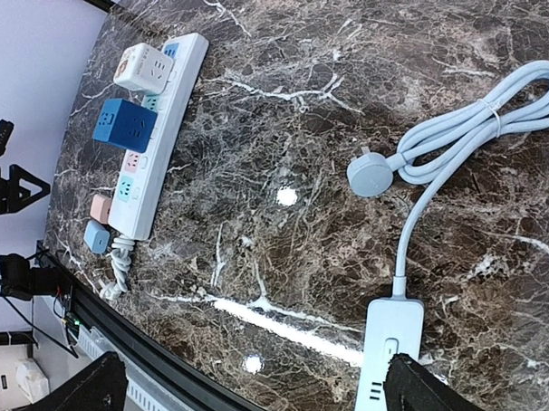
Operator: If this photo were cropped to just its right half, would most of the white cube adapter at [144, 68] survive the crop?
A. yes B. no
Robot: B
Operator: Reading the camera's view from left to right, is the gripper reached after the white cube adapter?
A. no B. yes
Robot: B
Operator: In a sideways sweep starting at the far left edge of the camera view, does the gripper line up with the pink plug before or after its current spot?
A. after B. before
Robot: B
